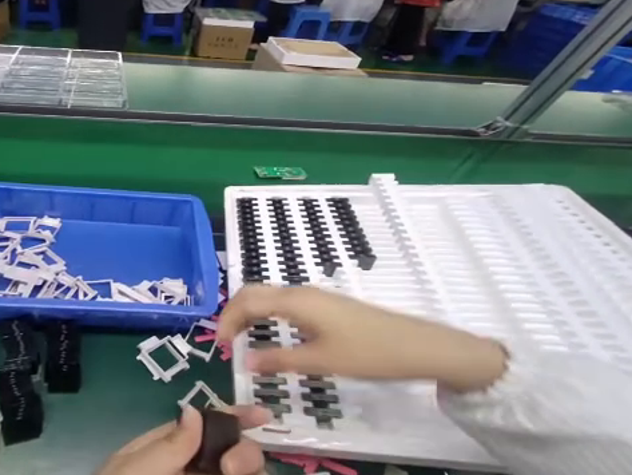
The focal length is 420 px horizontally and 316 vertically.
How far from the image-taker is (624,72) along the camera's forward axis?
124.05 inches

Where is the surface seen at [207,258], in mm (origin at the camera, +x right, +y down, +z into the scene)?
(-99, 29, 412)

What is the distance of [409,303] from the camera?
1.513 ft

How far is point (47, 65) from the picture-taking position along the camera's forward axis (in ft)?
2.436

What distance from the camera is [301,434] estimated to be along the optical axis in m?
0.353

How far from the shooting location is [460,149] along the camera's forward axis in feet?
3.616

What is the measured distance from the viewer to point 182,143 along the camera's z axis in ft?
3.936

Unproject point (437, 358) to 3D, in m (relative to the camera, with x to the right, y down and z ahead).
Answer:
(0.054, 0.078, 0.279)

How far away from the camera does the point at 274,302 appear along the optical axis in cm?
28.6

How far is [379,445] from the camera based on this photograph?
36.9cm

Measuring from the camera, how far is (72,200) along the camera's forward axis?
1.396ft

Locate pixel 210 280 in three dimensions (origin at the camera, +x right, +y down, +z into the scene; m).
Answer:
(-0.093, 0.055, 0.402)
